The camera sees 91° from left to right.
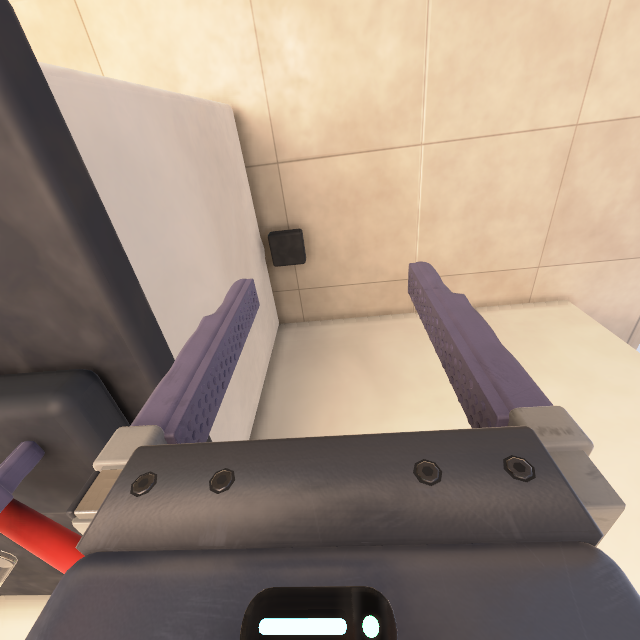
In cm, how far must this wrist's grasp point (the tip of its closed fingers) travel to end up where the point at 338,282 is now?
104.6

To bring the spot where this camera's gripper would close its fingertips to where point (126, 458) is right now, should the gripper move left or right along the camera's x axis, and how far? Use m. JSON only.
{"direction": "left", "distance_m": 0.051}

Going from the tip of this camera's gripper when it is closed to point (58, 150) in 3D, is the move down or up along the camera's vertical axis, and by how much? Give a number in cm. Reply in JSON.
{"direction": "up", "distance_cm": 9.1}

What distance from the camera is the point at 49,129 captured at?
0.643 ft

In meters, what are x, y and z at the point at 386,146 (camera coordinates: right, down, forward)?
(0.205, -0.534, 0.958)

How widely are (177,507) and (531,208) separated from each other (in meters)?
1.295

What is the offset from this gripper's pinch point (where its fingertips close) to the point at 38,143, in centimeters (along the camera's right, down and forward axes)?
(-17.7, -8.9, 2.2)

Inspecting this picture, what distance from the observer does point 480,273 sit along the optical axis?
1.169 metres

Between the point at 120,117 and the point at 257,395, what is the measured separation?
70.2 centimetres

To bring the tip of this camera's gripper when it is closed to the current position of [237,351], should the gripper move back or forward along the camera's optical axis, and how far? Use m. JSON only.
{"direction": "back", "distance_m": 0.034}

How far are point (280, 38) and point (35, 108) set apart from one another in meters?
0.900

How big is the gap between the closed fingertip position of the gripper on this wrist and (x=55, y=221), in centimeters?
19.2

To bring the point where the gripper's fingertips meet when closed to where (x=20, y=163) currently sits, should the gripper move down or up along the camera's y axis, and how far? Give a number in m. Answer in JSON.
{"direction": "up", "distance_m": 0.076}

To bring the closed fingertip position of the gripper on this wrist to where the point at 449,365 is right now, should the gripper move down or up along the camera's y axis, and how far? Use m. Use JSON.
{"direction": "down", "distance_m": 0.034}

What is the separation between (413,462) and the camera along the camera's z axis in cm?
5.6

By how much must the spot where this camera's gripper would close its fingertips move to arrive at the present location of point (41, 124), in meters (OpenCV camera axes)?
(-0.177, -0.101, 0.024)

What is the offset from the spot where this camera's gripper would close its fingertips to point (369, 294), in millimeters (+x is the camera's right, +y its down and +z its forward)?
(189, -82, 1060)

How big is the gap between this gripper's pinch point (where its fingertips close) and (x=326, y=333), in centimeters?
104.6

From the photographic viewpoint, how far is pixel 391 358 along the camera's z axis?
3.411ft

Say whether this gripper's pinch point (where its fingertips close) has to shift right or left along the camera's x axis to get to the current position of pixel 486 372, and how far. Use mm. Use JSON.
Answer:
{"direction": "right", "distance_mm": 40}
